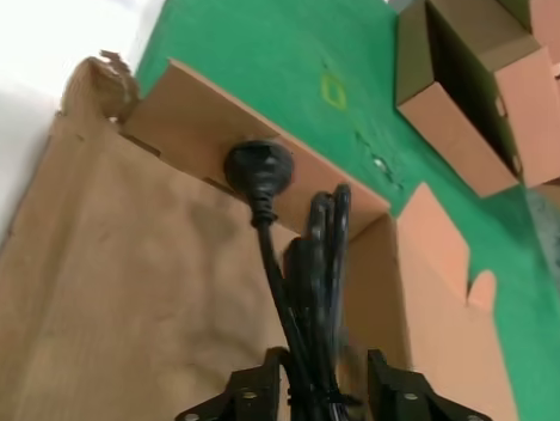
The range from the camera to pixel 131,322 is 22 centimeters.
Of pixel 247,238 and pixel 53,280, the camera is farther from pixel 247,238.
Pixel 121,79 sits 22 centimeters from the camera.
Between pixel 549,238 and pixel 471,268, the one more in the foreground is pixel 471,268.
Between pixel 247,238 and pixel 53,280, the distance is 12 centimeters.
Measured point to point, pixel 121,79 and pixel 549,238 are 369 centimeters apart.
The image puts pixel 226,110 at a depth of 24 centimeters.
